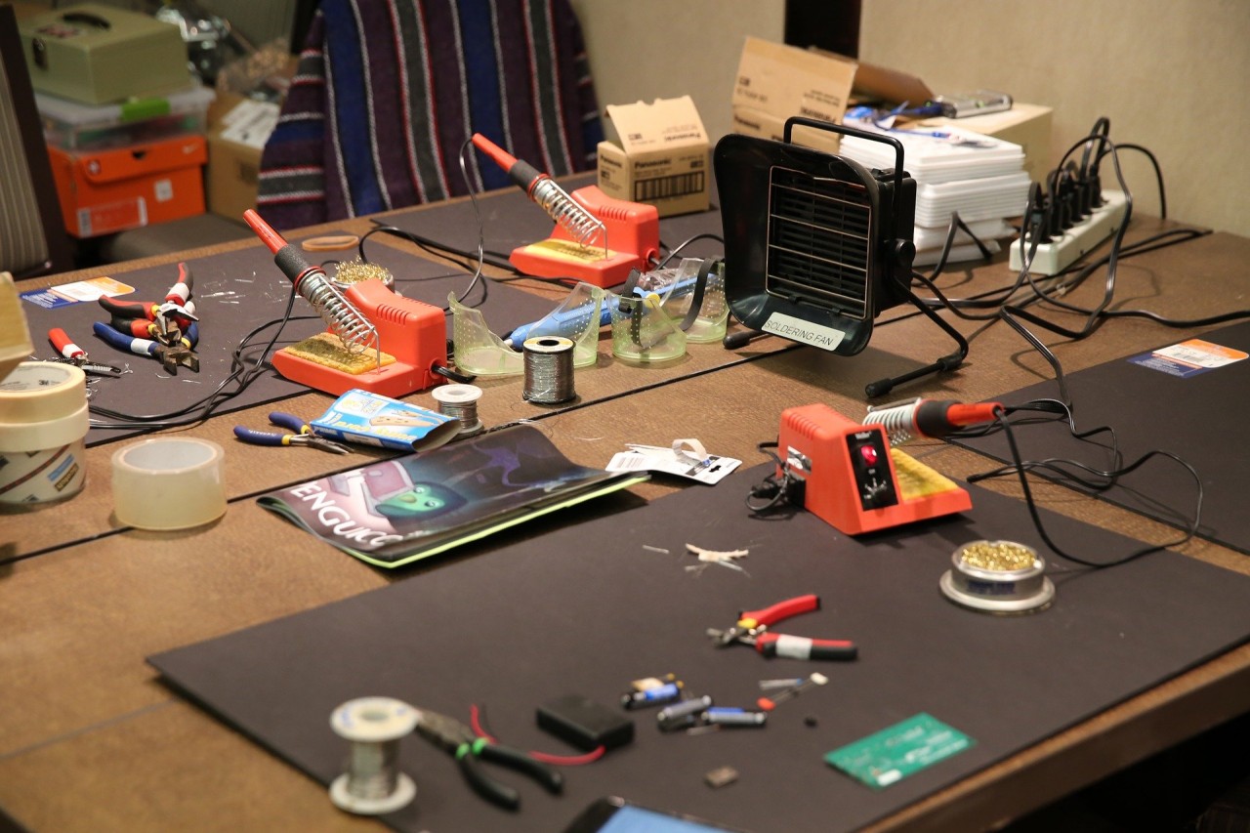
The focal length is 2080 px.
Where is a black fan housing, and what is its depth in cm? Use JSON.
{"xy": [813, 237], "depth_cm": 228.9}
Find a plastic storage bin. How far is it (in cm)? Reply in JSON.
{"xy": [123, 119], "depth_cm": 380.8}
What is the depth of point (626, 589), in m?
1.844
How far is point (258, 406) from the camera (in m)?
2.193
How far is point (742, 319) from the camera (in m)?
2.353
